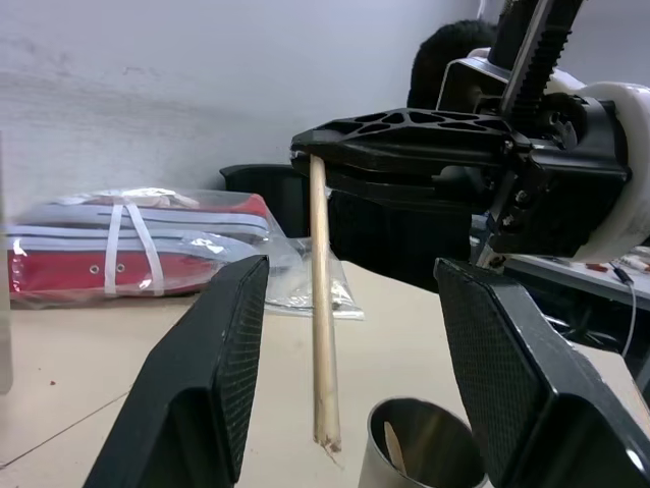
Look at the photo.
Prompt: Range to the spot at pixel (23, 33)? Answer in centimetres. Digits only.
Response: 47.3

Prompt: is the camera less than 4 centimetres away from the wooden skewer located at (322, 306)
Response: No.

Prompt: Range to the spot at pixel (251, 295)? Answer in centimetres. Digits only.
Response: 8.1

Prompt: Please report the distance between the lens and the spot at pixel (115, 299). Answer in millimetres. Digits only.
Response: 439

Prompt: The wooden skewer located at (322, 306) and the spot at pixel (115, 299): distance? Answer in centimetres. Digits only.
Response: 40.9

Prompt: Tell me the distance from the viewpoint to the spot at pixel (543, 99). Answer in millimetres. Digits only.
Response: 146

